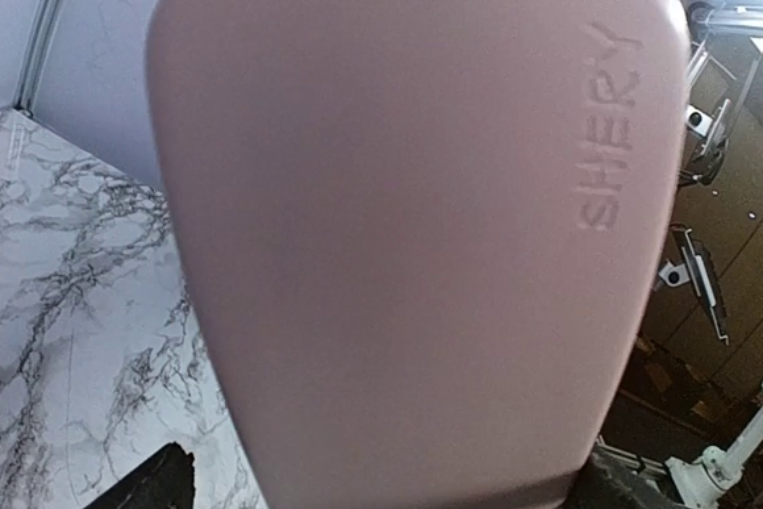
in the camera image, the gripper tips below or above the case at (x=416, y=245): below
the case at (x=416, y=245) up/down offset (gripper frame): 0.063 meters up
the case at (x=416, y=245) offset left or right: 0.005 meters right
